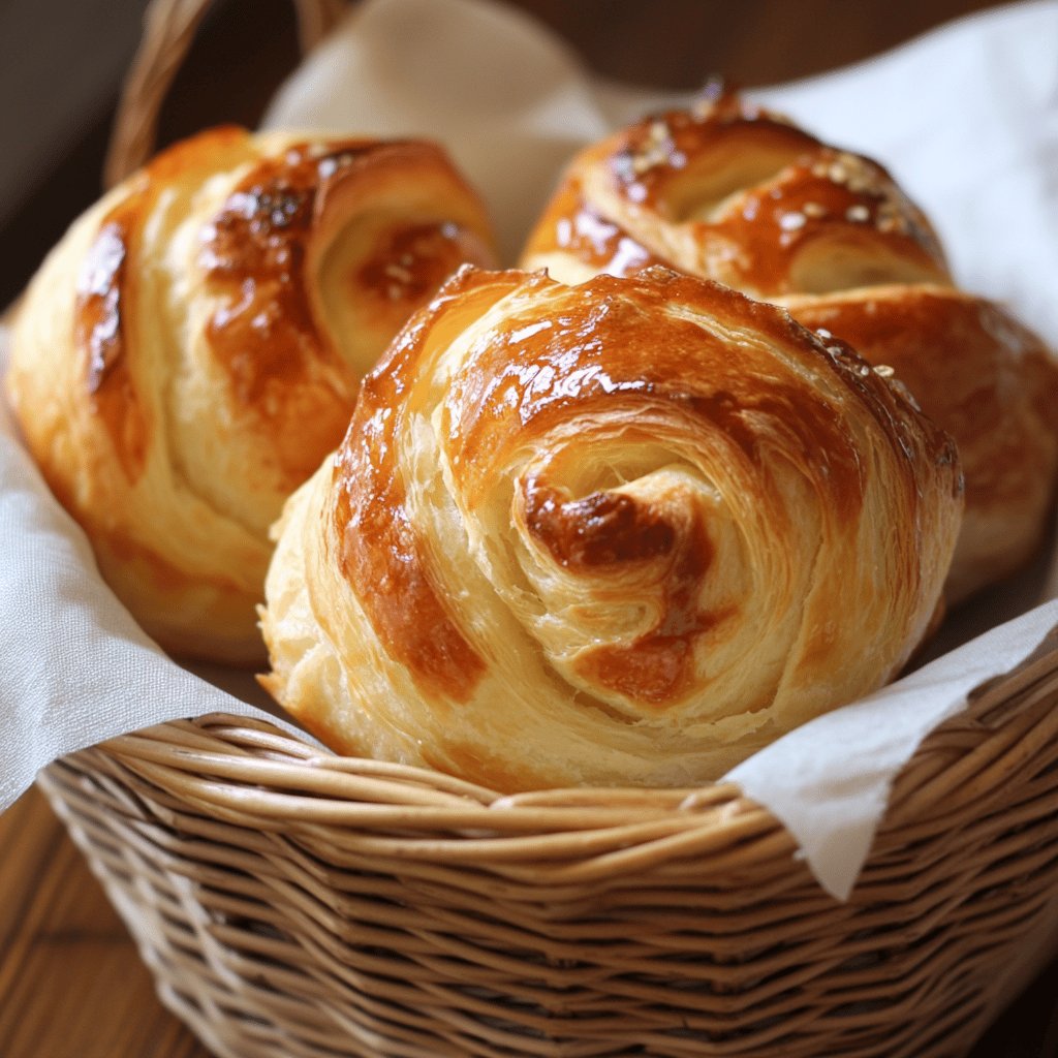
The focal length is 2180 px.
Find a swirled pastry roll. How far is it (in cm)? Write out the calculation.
Location: (607, 538)
Edge pixels: (268, 602), (956, 470)
Apparent span = sqrt((956 - 268)^2 + (602 - 470)^2) = 701 px
Physical span: about 10.0 cm
Distance = focal length * physical span / apparent span = 2180 * 10.0 / 701 = 31.1 cm
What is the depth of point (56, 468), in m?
0.380
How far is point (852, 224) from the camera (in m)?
0.381
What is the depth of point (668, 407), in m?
0.300
